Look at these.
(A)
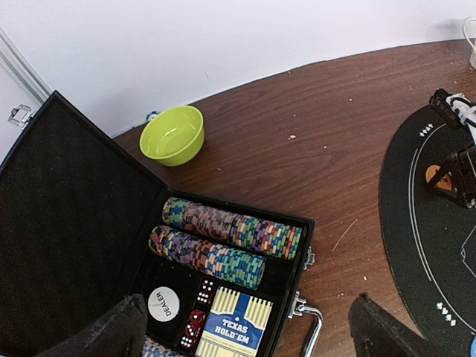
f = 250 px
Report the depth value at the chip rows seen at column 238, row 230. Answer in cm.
Roughly 28.3 centimeters
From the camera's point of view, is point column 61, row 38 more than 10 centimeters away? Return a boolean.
True
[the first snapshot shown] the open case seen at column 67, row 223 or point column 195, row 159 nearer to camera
The open case seen at column 67, row 223
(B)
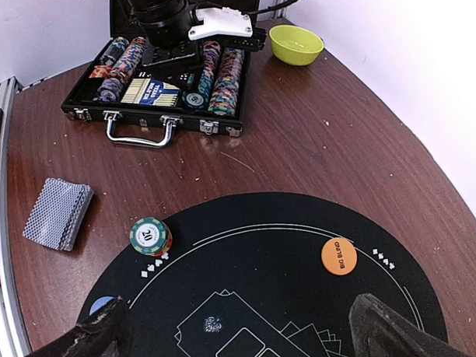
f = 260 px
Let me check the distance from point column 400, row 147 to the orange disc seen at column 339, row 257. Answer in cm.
Roughly 25.7 centimeters
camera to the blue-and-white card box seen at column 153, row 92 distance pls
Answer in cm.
Roughly 38.4 centimeters
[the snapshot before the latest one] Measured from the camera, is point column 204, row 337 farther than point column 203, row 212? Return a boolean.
False
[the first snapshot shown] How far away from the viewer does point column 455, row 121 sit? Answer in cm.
Roughly 21.4 centimeters
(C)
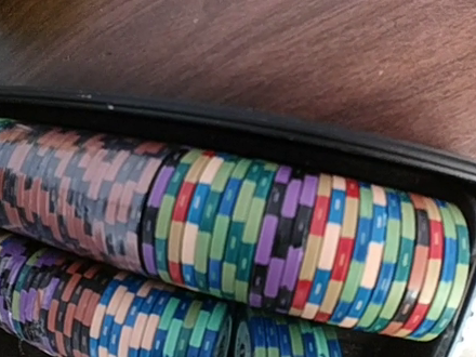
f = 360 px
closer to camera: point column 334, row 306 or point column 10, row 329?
Point column 334, row 306
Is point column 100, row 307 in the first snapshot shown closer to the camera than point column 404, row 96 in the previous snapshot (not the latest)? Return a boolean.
True
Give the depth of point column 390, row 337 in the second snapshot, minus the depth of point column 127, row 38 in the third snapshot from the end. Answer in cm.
-29.2 centimeters
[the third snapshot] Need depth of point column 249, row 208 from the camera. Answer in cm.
Roughly 8.2 centimeters
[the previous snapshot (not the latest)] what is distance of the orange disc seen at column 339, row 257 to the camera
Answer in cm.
Roughly 29.9 centimeters
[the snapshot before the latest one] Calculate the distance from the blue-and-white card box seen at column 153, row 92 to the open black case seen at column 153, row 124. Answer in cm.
Roughly 5.6 centimeters
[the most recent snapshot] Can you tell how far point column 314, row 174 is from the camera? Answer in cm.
Roughly 9.0 centimeters
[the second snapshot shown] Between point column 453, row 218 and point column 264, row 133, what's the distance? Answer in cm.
Roughly 36.4 centimeters
